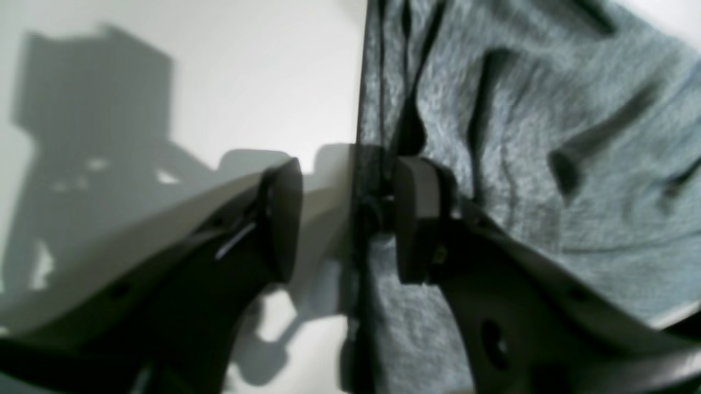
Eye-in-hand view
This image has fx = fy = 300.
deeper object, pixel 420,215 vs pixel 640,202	pixel 640,202
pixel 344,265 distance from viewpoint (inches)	5.3
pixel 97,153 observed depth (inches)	4.1
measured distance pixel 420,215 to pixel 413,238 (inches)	0.3
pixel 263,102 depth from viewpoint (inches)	4.6
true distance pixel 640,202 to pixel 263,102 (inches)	8.5
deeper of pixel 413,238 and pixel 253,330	pixel 253,330
